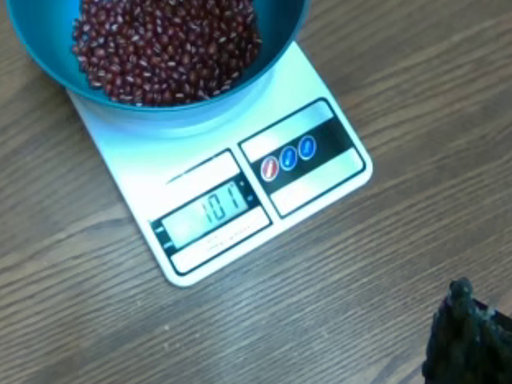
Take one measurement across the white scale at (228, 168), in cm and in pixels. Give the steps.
Actual size ≈ 15.1 cm
Edges: (123, 194), (322, 82)
Apparent size = sqrt((322 - 123)^2 + (194 - 82)^2) = 228 px
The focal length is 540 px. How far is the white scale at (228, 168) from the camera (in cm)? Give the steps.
Distance from the camera = focal length * actual size / apparent size = 540 * 15.1 / 228 = 35.8 cm
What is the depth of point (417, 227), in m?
0.351
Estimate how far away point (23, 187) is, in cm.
35.7
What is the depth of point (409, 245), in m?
0.347
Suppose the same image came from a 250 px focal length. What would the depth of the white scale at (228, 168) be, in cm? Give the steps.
Distance from the camera = focal length * actual size / apparent size = 250 * 15.1 / 228 = 16.6 cm
